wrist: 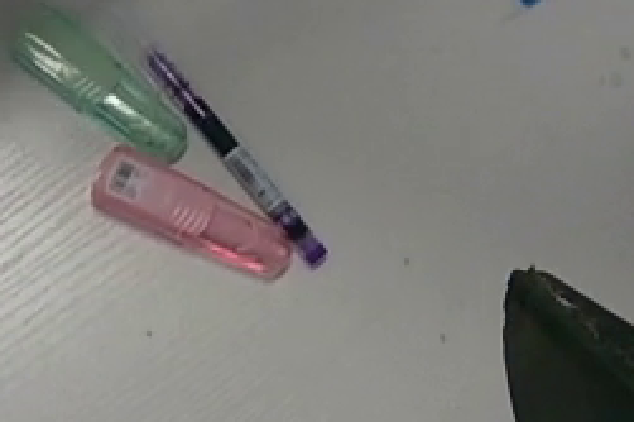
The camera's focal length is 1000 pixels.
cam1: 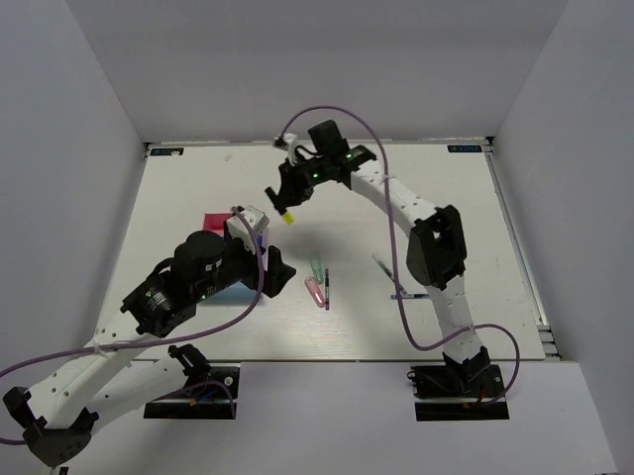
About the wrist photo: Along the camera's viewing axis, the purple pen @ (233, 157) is 0.42 m out.
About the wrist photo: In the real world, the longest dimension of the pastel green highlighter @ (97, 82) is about 0.09 m.
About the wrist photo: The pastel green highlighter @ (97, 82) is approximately 0.03 m in width.
